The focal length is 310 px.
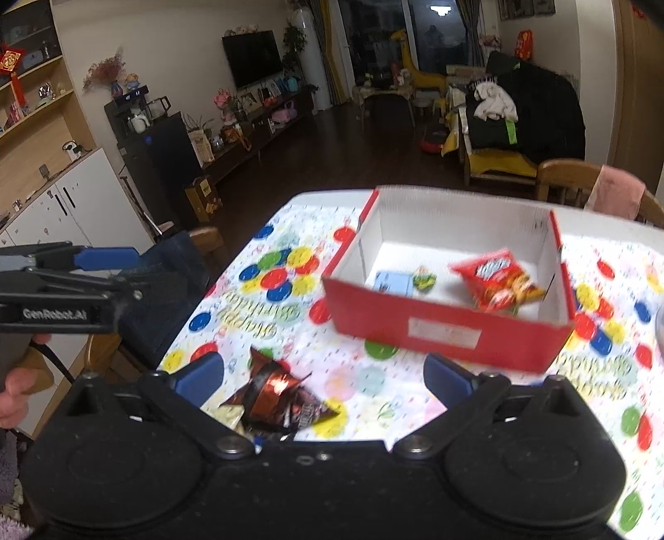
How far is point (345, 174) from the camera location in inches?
94.10

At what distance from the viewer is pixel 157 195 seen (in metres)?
2.080

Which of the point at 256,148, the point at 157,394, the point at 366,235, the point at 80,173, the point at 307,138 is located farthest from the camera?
the point at 307,138

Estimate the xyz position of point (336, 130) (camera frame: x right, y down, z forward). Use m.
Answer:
(0.128, -1.774, 3.309)

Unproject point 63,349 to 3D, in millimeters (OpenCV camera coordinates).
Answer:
(-1568, 400, 1320)

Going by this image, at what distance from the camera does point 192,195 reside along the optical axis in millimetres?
2194

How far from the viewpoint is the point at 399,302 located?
30.6 cm

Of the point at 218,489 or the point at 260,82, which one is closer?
the point at 218,489

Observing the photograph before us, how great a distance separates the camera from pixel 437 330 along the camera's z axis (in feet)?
1.027

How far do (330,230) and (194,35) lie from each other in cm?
312.5

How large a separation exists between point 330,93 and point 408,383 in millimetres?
4869

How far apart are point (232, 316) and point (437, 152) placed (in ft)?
8.133

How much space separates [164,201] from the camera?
82.59 inches

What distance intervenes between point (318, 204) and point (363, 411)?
1.550 feet

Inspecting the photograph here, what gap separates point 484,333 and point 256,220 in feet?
6.665

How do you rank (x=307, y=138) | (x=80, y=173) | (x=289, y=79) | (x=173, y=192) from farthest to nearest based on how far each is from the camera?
1. (x=289, y=79)
2. (x=307, y=138)
3. (x=173, y=192)
4. (x=80, y=173)

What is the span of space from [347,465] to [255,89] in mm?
4140

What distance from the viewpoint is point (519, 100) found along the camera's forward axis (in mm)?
1332

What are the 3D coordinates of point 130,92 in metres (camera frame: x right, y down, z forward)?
(-1.485, -1.449, 1.678)

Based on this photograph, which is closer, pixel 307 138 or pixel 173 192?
pixel 173 192

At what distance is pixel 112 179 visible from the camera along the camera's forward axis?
155.7cm

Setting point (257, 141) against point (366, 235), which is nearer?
point (366, 235)

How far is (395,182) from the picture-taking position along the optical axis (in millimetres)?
2145
